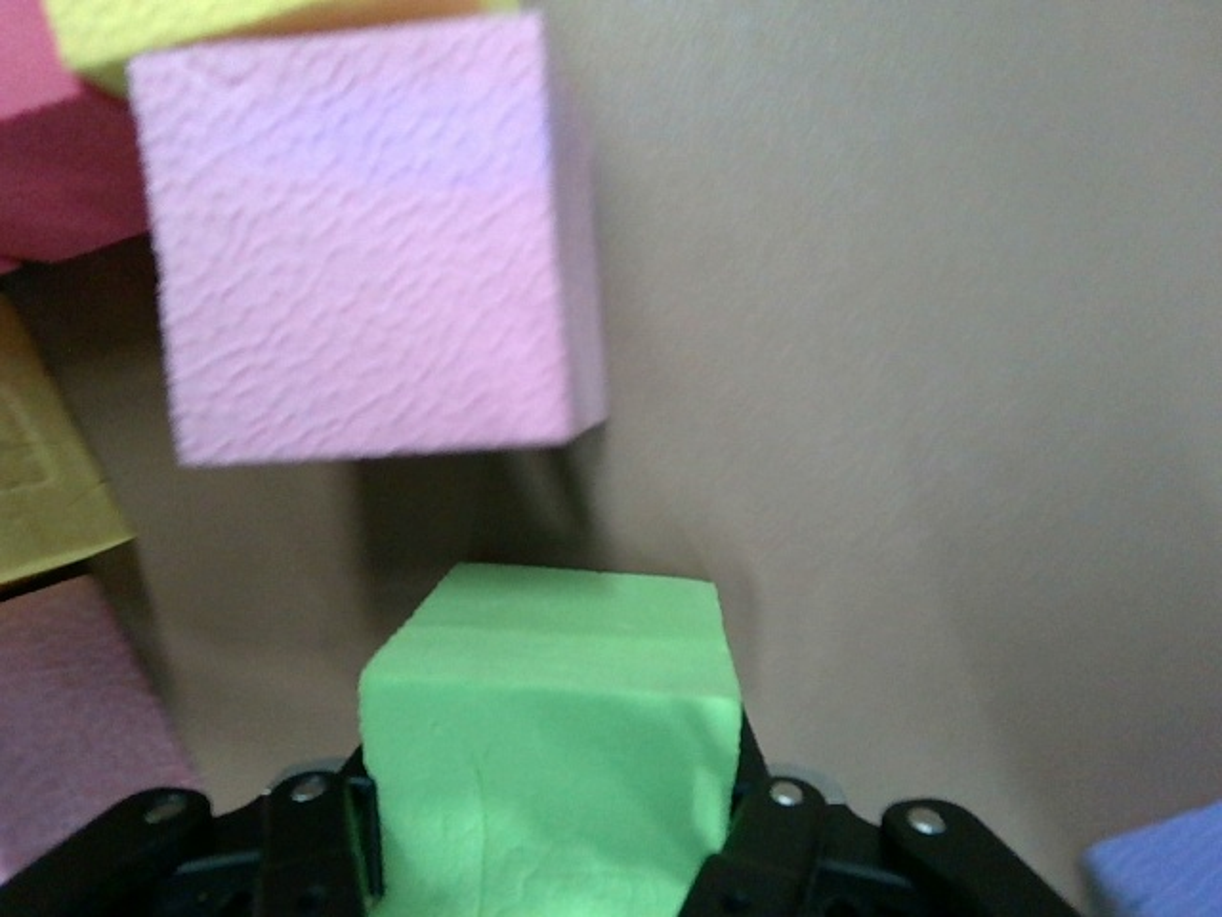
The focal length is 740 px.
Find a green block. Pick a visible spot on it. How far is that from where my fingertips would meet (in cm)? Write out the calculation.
Where the fingertips would meet: pixel (570, 746), depth ~ 16.4 cm
Green block: pixel (554, 711), depth ~ 11.3 cm
Ahead = object depth - fingertip depth = 11.3 - 16.4 = -5.1 cm
Right of the fingertips ~ 0.1 cm
Down from the fingertips ~ -2.5 cm
Total distance = sqrt(ahead**2 + right**2 + down**2) = sqrt((-5.1)**2 + 0.1**2 + (-2.5)**2) = 5.7 cm
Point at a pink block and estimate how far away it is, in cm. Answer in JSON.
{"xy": [371, 191], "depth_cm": 10.7}
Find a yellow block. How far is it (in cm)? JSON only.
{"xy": [62, 516], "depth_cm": 15.5}
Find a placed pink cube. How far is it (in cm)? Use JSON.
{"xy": [69, 161], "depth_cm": 12.3}
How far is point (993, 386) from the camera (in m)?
0.16
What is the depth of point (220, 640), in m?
0.18
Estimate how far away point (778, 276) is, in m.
0.16
